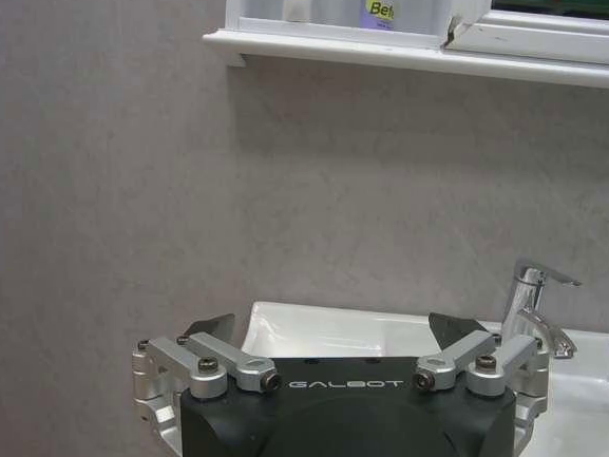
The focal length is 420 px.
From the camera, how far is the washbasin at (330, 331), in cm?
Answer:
64.6 cm.
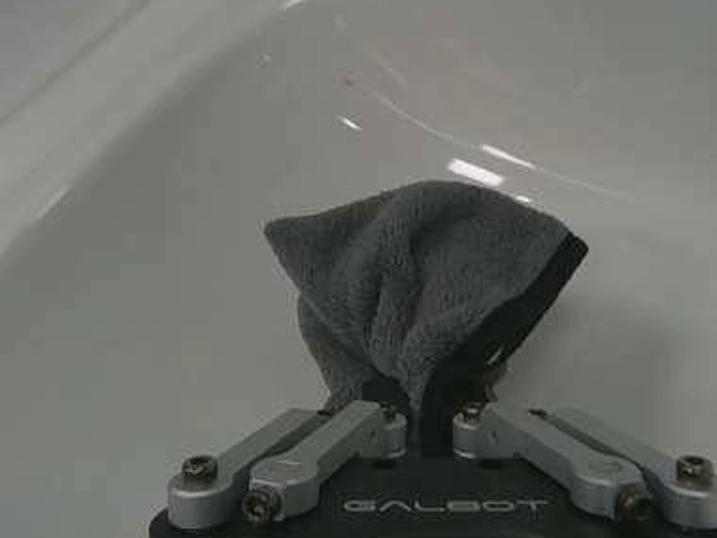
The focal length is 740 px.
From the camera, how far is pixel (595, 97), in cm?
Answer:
27.8 cm.
